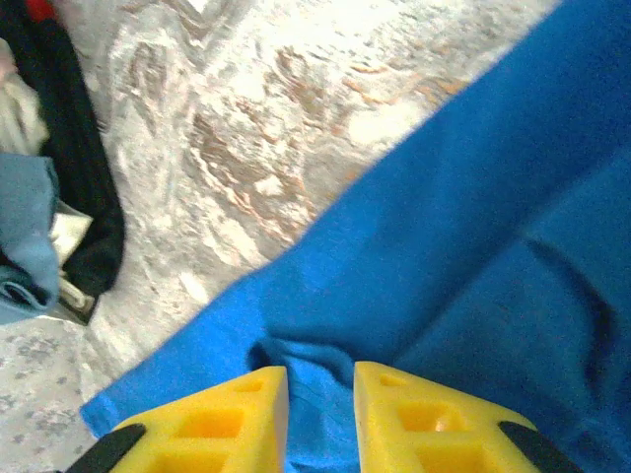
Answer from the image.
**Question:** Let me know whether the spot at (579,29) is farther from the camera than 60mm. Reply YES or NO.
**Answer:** YES

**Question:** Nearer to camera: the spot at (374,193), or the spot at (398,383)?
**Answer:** The spot at (398,383)

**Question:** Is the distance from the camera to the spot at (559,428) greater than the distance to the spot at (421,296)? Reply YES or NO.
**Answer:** NO

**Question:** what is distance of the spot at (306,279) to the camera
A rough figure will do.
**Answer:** Approximately 146mm

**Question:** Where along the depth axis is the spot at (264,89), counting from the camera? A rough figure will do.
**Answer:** Approximately 145mm

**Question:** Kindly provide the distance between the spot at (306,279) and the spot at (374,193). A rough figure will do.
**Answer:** Approximately 46mm

